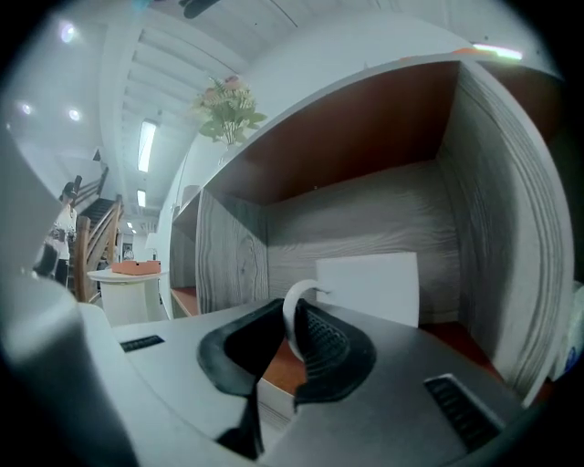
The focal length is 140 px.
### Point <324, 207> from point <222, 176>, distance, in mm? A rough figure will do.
Somewhere around 154 millimeters.

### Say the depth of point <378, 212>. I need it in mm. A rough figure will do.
161 millimeters from the camera.

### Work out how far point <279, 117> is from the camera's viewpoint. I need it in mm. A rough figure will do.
Close to 95 millimeters.

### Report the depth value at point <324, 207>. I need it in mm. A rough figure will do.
Estimated at 210 millimeters.

